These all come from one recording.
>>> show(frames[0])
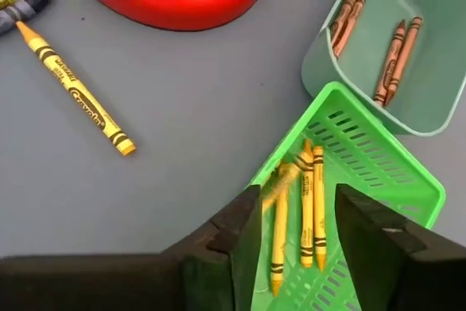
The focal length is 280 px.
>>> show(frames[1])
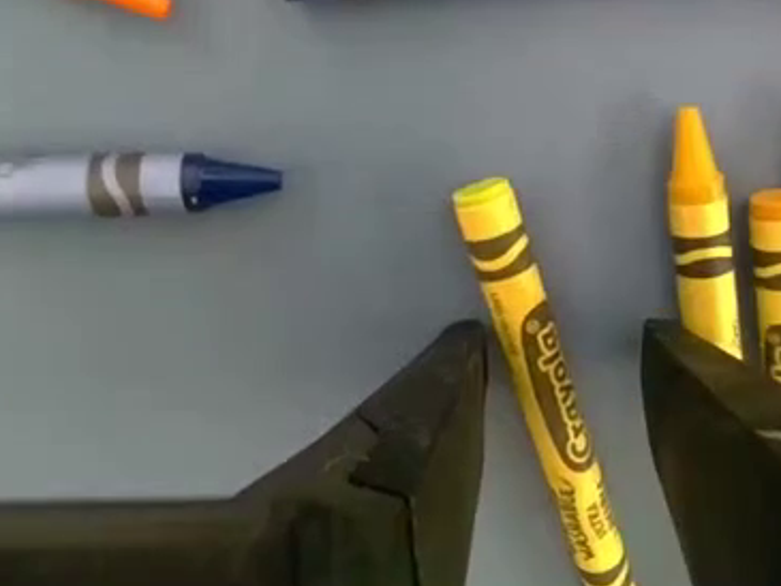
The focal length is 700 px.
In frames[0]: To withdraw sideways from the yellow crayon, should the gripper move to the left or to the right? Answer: right
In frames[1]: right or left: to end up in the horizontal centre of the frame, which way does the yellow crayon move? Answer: left
